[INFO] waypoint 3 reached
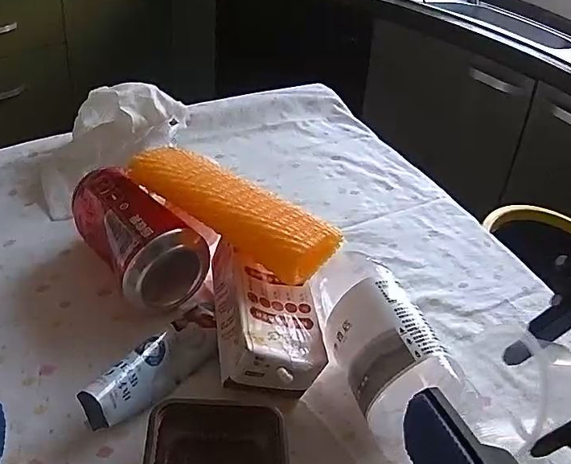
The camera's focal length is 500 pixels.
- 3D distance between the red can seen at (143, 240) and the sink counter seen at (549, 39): 116.7 centimetres.
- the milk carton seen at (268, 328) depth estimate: 27.0 centimetres.
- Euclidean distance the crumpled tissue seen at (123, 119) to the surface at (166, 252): 19.3 centimetres.
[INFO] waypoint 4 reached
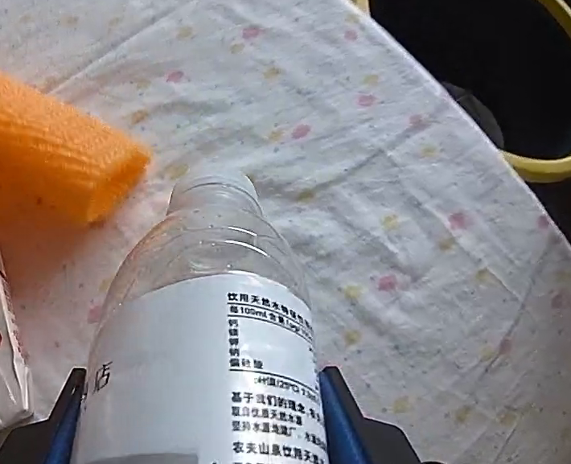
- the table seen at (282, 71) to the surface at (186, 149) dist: 6.6 centimetres.
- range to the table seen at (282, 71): 24.5 centimetres.
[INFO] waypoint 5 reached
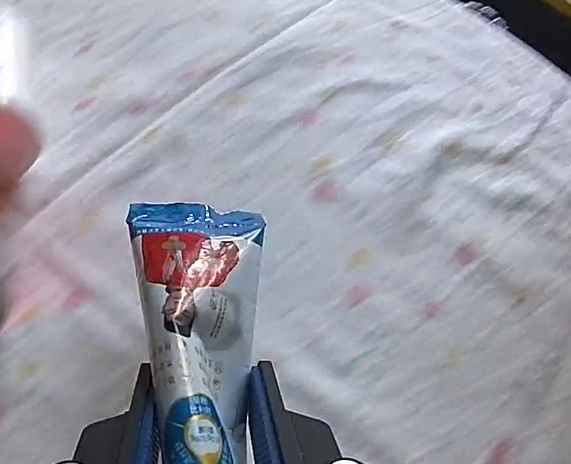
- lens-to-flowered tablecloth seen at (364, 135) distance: 20.7 centimetres.
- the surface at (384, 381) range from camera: 15.4 centimetres.
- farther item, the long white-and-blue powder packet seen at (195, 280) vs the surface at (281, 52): The surface at (281, 52).
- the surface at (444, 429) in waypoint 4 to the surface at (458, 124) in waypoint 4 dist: 15.2 centimetres.
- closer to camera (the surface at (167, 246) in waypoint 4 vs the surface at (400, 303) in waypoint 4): The surface at (167, 246) in waypoint 4.
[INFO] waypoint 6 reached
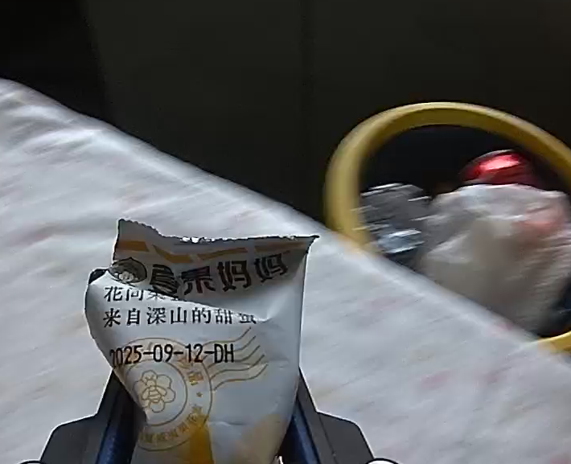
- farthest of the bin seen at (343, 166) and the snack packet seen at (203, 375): The bin.
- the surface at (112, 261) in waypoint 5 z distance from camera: 16.5 centimetres.
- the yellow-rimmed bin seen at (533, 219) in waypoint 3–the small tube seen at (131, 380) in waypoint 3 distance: 53.5 centimetres.
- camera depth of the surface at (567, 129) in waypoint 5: 23.1 centimetres.
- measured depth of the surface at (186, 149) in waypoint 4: 22.4 centimetres.
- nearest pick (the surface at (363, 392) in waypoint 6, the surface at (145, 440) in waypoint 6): The surface at (145, 440) in waypoint 6.
